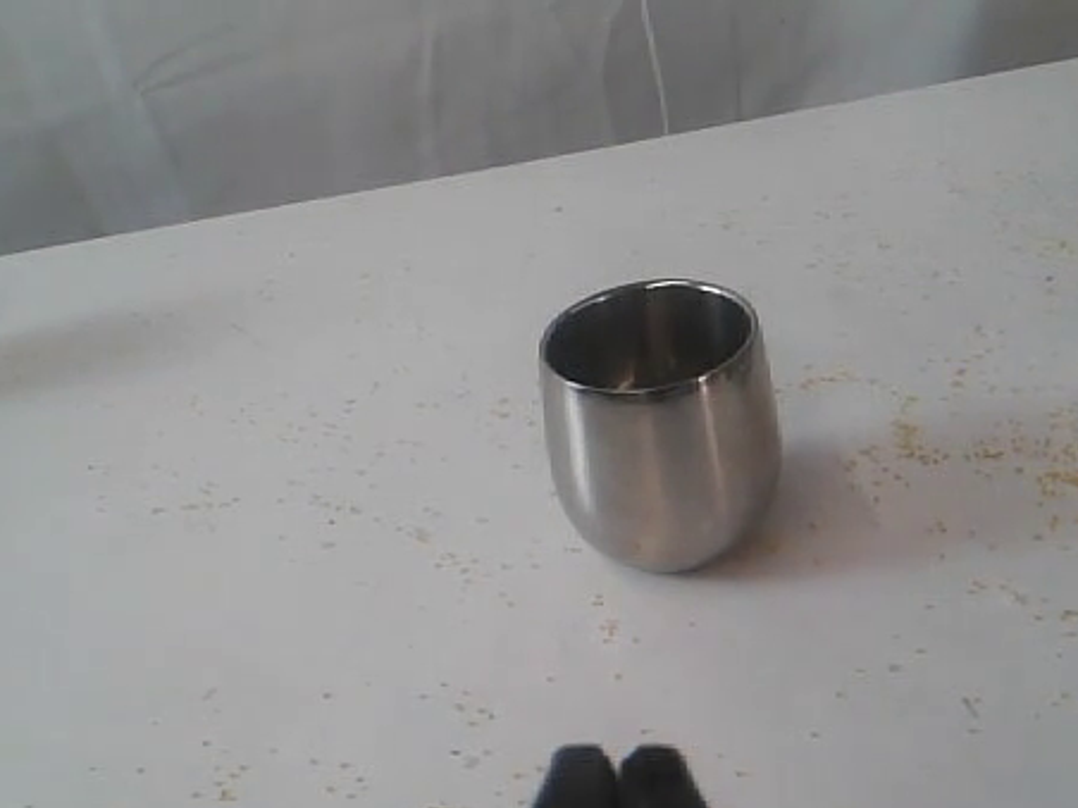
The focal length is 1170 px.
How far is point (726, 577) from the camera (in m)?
0.370
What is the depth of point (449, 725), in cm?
33.6
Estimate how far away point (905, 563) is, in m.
0.362
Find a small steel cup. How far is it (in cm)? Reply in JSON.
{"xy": [680, 387], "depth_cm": 32.4}
